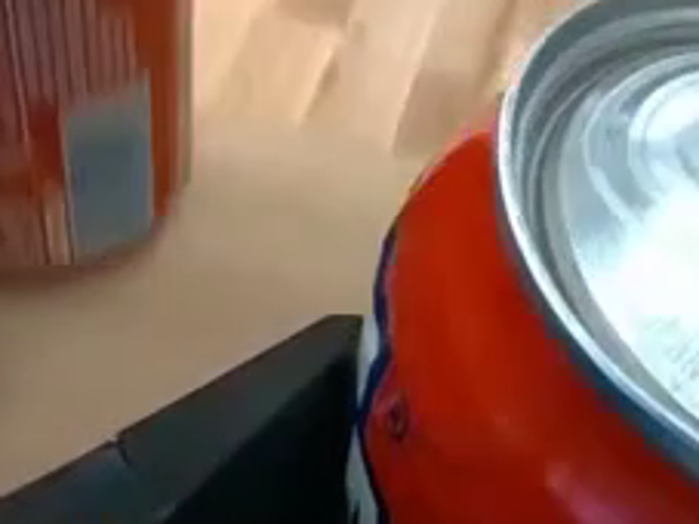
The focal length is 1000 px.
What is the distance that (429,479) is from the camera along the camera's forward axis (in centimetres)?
7.6

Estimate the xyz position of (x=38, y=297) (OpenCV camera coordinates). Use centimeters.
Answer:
(-6.1, 0.7, 22.6)

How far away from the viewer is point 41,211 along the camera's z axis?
208 millimetres

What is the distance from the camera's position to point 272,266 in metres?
0.237

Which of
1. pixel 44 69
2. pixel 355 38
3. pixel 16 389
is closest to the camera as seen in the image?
pixel 44 69

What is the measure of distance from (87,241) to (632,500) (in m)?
0.169

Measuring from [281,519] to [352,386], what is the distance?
15 millimetres

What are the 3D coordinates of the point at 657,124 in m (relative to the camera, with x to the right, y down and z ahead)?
(0.026, -0.012, 0.083)

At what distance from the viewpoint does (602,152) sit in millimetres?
81

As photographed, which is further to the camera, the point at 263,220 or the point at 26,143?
the point at 263,220

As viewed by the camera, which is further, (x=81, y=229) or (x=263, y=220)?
(x=263, y=220)

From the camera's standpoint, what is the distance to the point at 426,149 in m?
0.485

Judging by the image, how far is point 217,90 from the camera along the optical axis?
1.633 feet

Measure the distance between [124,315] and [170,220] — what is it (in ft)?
0.092

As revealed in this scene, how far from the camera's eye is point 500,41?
1.808 ft

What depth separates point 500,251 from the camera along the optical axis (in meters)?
0.075

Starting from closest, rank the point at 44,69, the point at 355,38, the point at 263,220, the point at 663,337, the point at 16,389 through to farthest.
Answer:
the point at 663,337, the point at 44,69, the point at 16,389, the point at 263,220, the point at 355,38

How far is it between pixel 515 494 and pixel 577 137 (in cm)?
3.0

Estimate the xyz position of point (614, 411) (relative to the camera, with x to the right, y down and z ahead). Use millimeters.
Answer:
(18, 10, 66)

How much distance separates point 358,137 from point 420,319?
41.3 cm

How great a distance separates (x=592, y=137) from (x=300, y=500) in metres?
0.039

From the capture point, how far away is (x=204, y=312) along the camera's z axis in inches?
8.93

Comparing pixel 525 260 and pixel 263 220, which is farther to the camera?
pixel 263 220
